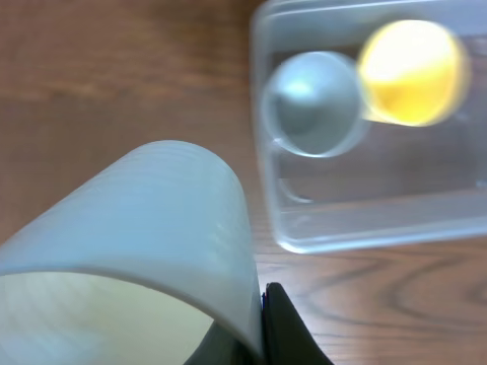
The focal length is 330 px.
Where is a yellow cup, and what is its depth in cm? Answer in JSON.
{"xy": [414, 64], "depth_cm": 25.5}
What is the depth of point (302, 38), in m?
0.324
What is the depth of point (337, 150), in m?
0.248
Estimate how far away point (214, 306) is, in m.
0.074
